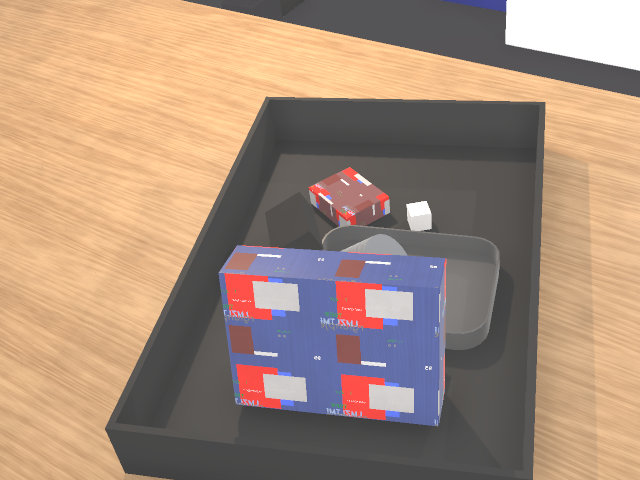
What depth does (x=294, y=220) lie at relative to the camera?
1054 millimetres

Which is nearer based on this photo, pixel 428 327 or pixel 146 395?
pixel 428 327

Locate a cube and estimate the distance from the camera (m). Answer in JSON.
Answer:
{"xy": [419, 216], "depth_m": 1.075}

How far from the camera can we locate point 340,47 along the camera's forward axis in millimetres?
1493

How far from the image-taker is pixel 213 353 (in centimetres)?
96.8

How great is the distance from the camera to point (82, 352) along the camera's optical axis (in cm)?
99.7

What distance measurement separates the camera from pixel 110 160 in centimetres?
130.1

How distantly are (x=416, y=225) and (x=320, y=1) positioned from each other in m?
2.259

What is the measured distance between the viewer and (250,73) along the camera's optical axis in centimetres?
145.8

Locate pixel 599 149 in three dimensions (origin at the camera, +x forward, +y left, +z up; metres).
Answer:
(1.184, -0.392, 0.127)

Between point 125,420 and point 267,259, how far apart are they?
0.213 metres

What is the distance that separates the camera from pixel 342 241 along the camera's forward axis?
1087 mm

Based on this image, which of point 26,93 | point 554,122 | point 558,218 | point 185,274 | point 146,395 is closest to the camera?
point 146,395

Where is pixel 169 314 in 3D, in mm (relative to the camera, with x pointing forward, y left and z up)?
(928, 165, -82)

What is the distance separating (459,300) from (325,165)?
0.336 metres

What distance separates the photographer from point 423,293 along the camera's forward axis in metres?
0.774

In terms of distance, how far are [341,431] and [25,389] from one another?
371mm

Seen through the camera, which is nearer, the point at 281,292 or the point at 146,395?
the point at 281,292
